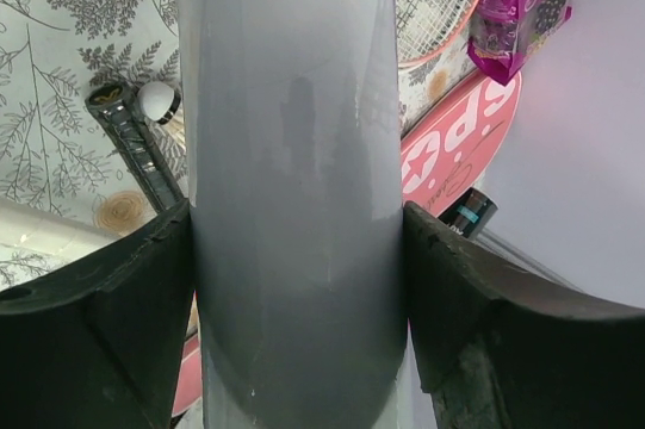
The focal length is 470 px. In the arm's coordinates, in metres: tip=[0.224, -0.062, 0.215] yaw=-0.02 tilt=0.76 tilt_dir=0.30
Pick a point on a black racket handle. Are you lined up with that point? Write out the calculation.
Black racket handle: at (110, 104)
Going straight down, the gripper lands at: (67, 19)
Error right in the image ≈ 0.004 m
Error up in the image ≈ -0.049 m
Image right, in the arm's axes = (cos(yaw), sin(yaw)) = (cos(-0.02), sin(-0.02)) = (1.000, -0.020)
Image up, in the arm's axes = (-sin(yaw), cos(yaw)) = (0.020, 1.000)
Move = error right × image right + error up × image up = 0.004 × (1.000, -0.020) + (-0.049) × (0.020, 1.000) = (0.003, -0.049) m
Goal = tip + move = (0.224, -0.062) + (0.003, -0.049) = (0.227, -0.111) m
Distance to move = √(0.003² + (-0.049)²) = 0.049 m
Lined up (within 0.02 m)? 0.049 ≥ 0.02, so no
